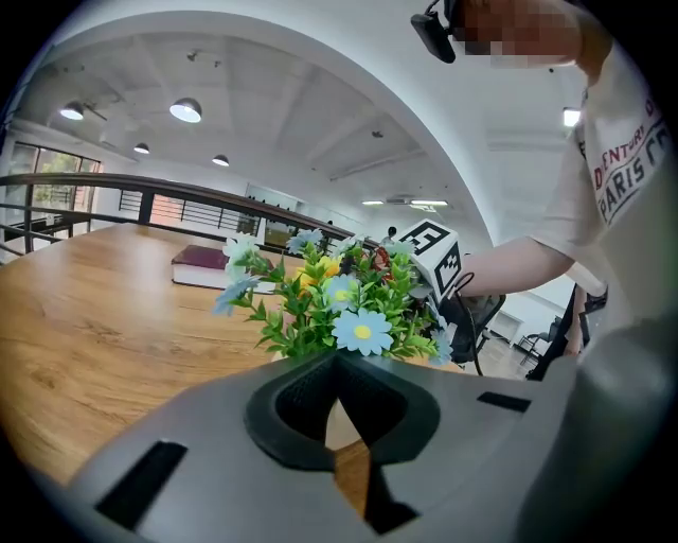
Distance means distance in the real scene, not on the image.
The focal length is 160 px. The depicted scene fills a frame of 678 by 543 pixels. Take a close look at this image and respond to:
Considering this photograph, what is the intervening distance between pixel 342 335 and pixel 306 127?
4.815 meters

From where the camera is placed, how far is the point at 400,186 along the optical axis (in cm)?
431.3

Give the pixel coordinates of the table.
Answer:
(95,340)

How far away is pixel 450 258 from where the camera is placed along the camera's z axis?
0.168m

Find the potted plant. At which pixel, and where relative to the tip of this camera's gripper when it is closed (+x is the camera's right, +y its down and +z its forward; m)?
(328, 309), offset (-0.013, -0.026, 0.008)

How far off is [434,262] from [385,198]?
6014mm

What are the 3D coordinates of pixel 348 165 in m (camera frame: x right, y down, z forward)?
(0.393, -3.357, 4.478)

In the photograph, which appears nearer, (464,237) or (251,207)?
(251,207)

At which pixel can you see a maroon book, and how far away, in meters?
(207, 265), 0.265 meters

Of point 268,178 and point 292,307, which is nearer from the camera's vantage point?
point 292,307

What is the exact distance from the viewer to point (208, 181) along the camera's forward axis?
3.872 metres

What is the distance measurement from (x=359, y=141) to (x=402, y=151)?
1024 mm

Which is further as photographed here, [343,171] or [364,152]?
[343,171]

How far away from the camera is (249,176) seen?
14.929ft

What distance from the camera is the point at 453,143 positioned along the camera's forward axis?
1.184 metres

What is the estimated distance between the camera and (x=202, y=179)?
12.298 ft

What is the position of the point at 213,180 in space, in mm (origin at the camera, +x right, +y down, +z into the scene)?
(-3894, -2940, 3964)

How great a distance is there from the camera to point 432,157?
1.305 m

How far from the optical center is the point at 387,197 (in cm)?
526.9

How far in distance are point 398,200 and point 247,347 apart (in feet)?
18.361
